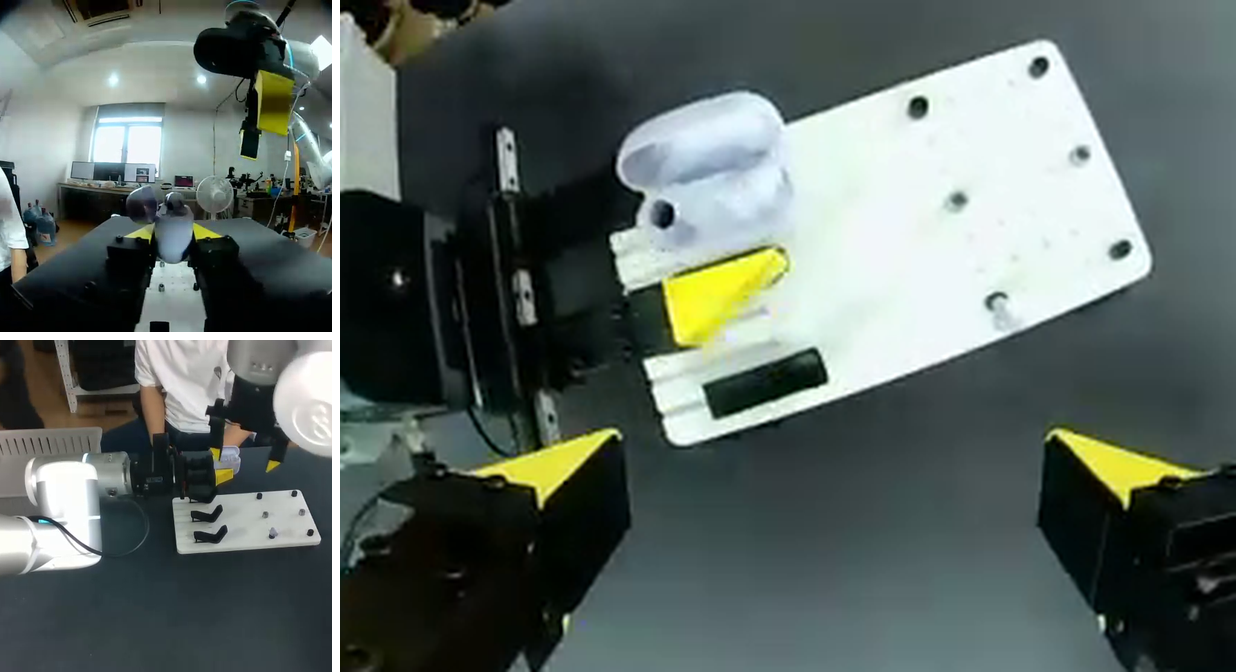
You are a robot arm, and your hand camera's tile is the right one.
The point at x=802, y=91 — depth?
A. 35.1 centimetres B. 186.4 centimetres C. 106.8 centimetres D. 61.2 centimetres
A. 35.1 centimetres
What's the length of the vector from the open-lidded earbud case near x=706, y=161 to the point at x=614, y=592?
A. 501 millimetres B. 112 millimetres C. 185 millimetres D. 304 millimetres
D. 304 millimetres
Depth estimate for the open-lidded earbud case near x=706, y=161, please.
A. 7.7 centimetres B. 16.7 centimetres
B. 16.7 centimetres
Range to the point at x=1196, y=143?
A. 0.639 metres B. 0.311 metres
B. 0.311 metres
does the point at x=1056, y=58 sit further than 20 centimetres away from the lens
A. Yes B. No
A. Yes
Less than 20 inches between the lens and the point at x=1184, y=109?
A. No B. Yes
B. Yes
